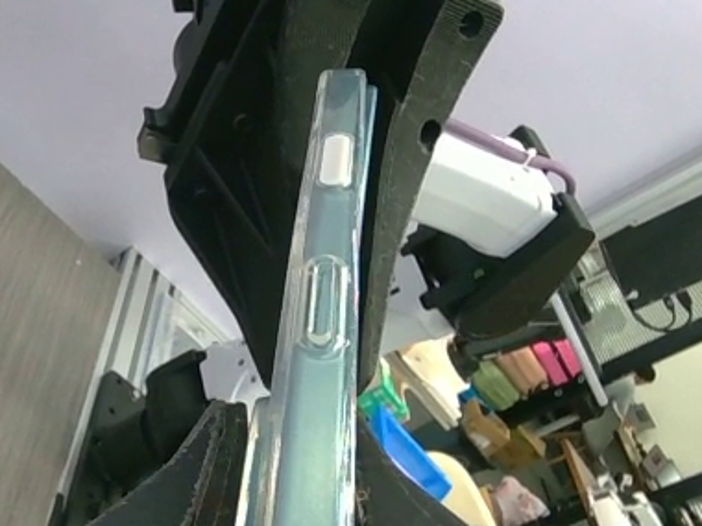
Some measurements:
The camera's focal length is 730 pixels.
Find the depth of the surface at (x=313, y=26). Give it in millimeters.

188 mm.

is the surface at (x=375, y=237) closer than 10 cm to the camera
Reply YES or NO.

NO.

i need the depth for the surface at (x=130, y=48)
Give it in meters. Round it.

0.72 m.

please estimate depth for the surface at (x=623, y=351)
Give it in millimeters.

4894 mm.

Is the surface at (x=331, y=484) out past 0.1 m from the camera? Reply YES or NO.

NO.

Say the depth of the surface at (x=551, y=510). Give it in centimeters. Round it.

361 cm.

